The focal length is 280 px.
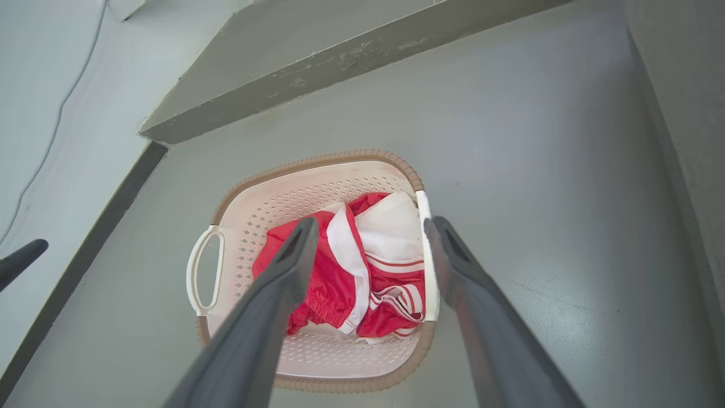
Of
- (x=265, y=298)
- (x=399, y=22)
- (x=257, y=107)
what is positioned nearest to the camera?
(x=265, y=298)

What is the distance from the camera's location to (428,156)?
41.0 cm

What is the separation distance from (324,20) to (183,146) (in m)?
0.477

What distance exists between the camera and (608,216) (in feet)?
0.981

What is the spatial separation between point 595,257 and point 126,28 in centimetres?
86.9

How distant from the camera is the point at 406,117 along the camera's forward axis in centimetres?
44.5

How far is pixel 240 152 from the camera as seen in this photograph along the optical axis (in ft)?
1.945

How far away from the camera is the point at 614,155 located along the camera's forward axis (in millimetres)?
313

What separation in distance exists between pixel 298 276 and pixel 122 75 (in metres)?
0.758

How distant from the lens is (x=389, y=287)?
33.5cm

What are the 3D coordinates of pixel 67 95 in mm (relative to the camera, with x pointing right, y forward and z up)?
(-599, 522, 216)

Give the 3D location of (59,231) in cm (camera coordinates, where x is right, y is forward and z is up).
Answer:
(-75.3, 64.3, -7.0)

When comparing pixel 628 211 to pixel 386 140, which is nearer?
pixel 628 211

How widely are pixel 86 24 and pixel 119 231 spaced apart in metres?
0.487

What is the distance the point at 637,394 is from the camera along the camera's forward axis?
247mm

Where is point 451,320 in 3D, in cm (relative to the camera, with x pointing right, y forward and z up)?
(10.3, 33.0, -14.0)

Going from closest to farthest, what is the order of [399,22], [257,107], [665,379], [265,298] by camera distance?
[265,298]
[665,379]
[399,22]
[257,107]

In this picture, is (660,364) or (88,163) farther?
(88,163)

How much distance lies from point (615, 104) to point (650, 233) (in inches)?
6.25

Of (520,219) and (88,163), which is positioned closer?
(520,219)

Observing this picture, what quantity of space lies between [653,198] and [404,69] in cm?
37.9

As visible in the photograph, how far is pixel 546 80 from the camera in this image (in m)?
0.370

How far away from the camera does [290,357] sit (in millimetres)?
314
